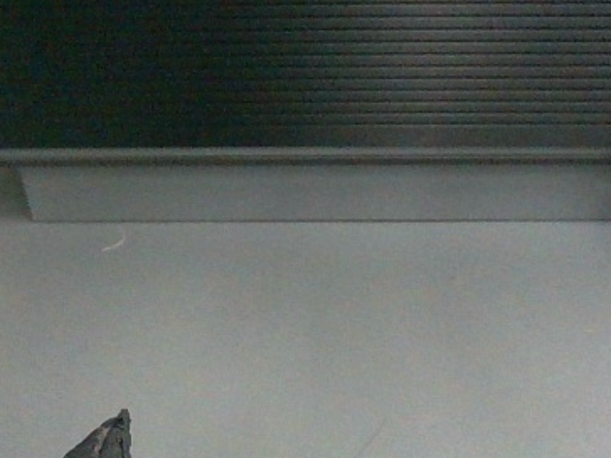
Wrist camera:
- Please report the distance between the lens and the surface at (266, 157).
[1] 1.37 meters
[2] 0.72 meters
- 1
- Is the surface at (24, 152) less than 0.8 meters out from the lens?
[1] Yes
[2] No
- 2
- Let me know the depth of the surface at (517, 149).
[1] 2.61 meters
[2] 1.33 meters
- 2
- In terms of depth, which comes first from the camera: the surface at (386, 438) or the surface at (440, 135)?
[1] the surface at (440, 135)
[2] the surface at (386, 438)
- 2
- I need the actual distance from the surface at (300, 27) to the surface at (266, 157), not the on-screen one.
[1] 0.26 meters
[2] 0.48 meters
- 1
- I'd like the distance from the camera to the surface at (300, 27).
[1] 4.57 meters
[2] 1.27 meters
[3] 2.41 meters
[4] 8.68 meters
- 2
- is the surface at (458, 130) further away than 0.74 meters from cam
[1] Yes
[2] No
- 1
